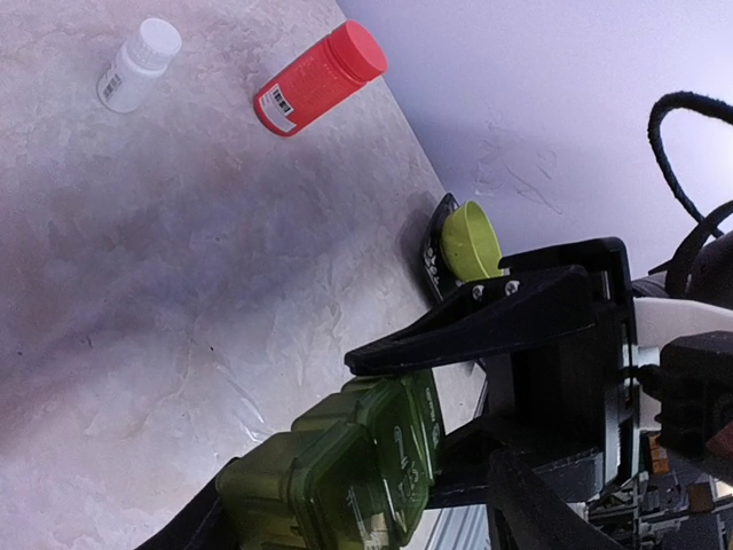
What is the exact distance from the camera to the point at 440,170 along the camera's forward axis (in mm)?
688

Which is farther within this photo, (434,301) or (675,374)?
(434,301)

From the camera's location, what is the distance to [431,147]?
67.6 centimetres

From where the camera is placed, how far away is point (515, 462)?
0.083m

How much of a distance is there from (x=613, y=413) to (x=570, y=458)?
2.2 cm

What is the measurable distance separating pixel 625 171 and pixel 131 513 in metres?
0.730

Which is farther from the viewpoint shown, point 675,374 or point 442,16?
point 442,16

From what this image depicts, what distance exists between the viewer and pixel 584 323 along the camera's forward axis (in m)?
0.119

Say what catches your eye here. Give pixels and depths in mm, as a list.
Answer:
- red-orange bottle (317, 80): 282 mm

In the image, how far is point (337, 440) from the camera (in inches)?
3.05

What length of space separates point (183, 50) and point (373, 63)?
153mm

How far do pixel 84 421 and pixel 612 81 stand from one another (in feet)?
2.372

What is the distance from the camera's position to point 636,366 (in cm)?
12.4

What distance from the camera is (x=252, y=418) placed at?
0.226 m

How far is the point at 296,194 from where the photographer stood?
32.6cm

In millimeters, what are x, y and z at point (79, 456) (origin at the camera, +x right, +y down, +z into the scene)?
(-131, 82, 138)

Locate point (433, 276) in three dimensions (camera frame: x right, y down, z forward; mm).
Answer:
(72, 1, 442)

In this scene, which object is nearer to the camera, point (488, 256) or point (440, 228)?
point (440, 228)
